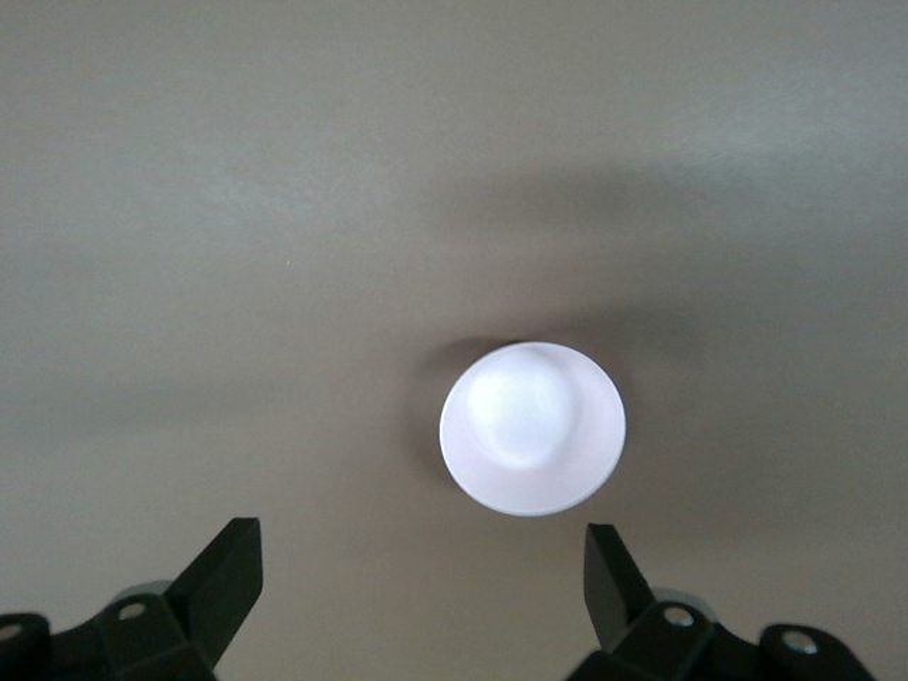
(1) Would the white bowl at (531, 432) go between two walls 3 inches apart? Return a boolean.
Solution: false
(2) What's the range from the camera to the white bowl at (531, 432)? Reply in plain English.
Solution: From where the picture was taken, the white bowl at (531, 432) is about 15.7 inches away.
